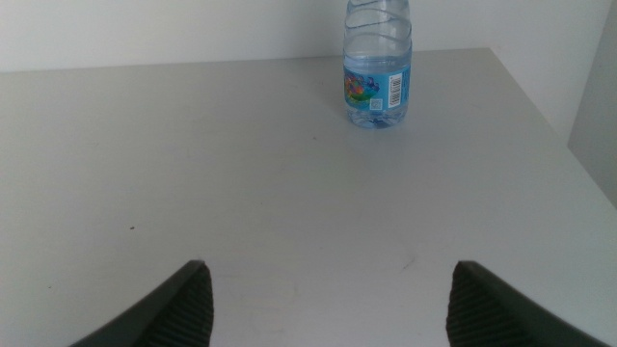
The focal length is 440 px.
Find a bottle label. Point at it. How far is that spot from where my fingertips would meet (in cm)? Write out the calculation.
Where the fingertips would meet: at (332, 289), depth ~ 11.9 cm
Bottle label: at (376, 92), depth ~ 43.0 cm
Ahead = object depth - fingertip depth = 43.0 - 11.9 = 31.1 cm
Right of the fingertips ~ 6.1 cm
Down from the fingertips ~ -11.1 cm
Distance = sqrt(ahead**2 + right**2 + down**2) = sqrt(31.1**2 + 6.1**2 + (-11.1)**2) = 33.6 cm
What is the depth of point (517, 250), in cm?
31.5
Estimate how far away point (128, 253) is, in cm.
33.5
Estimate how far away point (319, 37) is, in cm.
60.5
